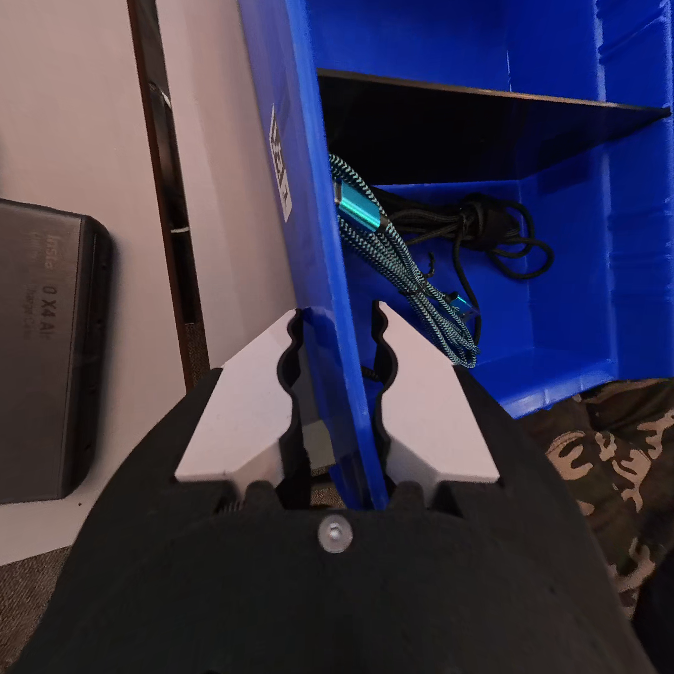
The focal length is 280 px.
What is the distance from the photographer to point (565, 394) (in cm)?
17.8

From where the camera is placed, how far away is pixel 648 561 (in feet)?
0.964

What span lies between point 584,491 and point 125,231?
0.470 meters

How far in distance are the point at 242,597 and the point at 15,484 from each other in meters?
0.149

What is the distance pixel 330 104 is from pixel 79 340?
0.142 metres

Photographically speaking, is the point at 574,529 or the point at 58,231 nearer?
the point at 574,529

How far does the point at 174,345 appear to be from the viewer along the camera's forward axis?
0.157 metres

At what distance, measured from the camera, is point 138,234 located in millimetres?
148

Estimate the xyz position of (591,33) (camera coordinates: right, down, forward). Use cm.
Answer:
(14.7, -17.5, 16.4)

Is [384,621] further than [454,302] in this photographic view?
No

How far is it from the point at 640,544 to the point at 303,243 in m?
0.477

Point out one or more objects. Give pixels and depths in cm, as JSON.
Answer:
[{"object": "blue bin", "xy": [569, 299], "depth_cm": 20.0}]

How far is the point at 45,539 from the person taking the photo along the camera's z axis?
14.2 centimetres

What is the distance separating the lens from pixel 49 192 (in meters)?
0.135

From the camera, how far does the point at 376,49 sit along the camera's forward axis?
6.57 inches

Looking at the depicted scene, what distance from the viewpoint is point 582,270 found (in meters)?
0.190

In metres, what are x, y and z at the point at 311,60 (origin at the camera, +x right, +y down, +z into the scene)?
(-0.006, -0.067, 0.068)

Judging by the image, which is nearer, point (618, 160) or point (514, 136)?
point (514, 136)
